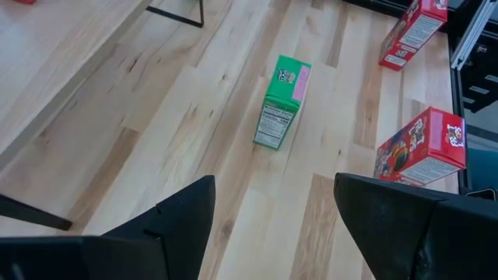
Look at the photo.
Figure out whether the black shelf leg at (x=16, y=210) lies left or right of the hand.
Left, no doubt.
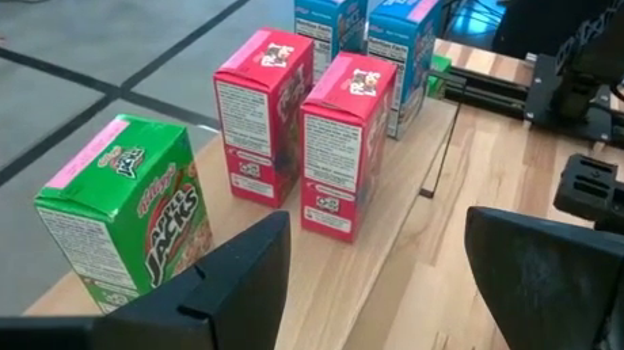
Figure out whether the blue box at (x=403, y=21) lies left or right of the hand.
Right, no doubt.
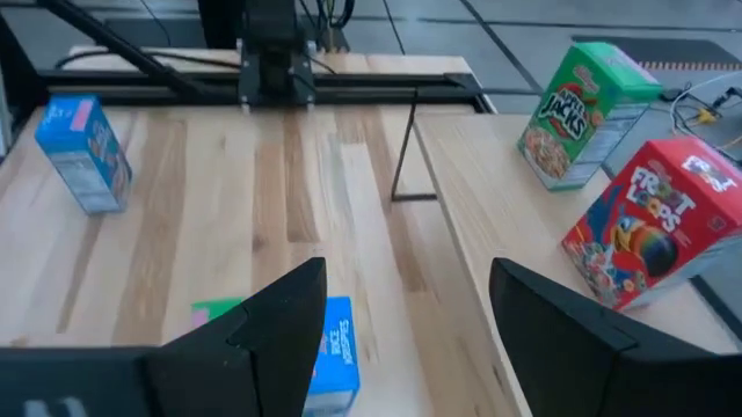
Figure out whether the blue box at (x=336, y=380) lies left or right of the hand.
Left, no doubt.
